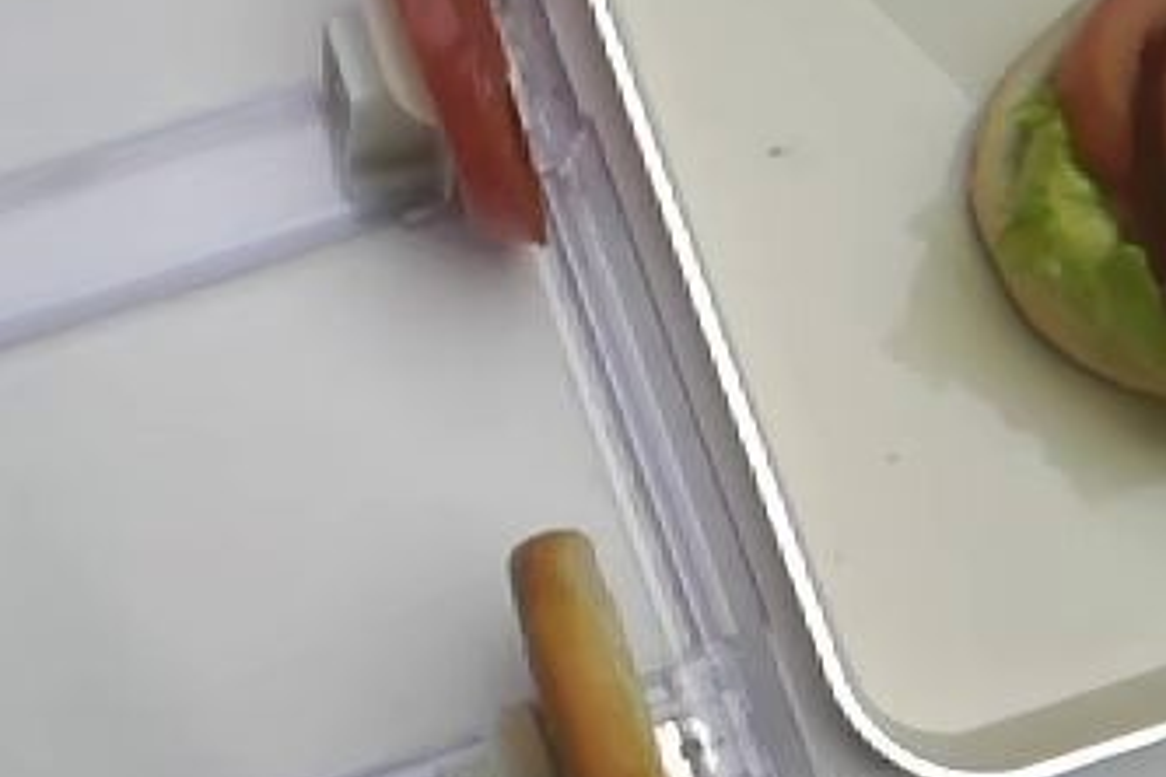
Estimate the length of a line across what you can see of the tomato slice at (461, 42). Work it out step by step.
Actual span ≈ 1.6 cm
Edges: (410, 57), (498, 32)
Apparent span = sqrt((498 - 410)^2 + (57 - 32)^2) = 91 px
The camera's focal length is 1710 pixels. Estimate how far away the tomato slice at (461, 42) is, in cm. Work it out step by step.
Depth = focal length * actual span / apparent span = 1710 * 1.6 / 91 = 30.1 cm
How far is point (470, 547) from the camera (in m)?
0.349
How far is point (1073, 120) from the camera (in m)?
0.326
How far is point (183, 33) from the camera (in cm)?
36.0
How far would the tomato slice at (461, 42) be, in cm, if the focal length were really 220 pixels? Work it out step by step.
Depth = focal length * actual span / apparent span = 220 * 1.6 / 91 = 3.9 cm
